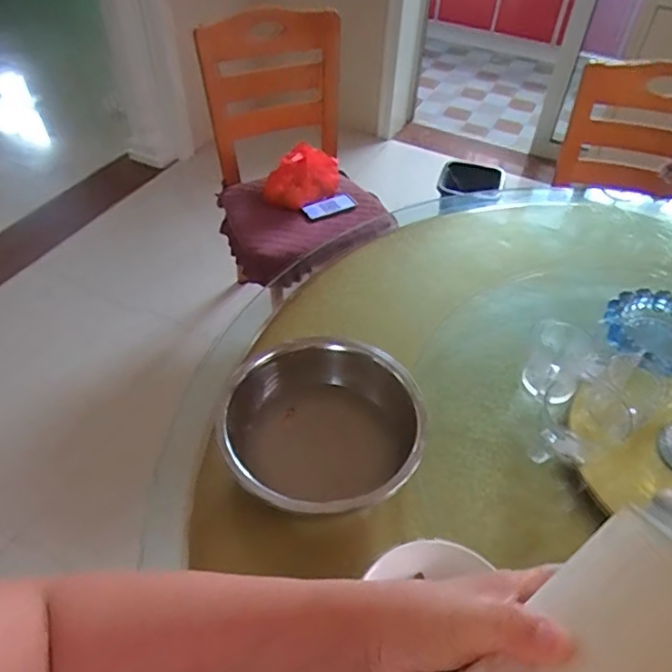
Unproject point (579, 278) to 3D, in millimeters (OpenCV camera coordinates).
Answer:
(467, -110, 1070)

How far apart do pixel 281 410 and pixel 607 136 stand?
126.1 cm

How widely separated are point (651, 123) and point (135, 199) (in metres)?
2.009

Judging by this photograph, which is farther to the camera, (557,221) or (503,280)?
(557,221)

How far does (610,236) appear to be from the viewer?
3.728ft

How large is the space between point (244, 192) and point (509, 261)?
953 millimetres

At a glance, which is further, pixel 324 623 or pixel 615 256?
pixel 615 256

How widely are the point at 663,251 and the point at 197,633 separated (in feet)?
3.679

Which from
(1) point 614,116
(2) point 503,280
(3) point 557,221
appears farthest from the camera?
(1) point 614,116

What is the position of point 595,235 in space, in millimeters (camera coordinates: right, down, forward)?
(530, -205, 1143)

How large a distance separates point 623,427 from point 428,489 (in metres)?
0.261

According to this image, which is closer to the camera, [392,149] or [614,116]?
[614,116]

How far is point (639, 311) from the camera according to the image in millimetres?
913

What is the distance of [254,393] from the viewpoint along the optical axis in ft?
2.406

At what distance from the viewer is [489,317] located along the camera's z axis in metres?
0.986

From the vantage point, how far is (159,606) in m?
0.317

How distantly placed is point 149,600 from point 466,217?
101.1cm

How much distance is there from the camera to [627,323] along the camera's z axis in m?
0.911

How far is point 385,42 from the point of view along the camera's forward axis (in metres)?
2.417

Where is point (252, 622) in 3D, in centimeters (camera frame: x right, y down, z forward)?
(-4.5, 15.7, 30.6)

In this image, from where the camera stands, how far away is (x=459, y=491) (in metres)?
0.741

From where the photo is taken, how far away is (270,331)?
94.6cm

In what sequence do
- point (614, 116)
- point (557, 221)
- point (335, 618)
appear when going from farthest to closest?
point (614, 116)
point (557, 221)
point (335, 618)
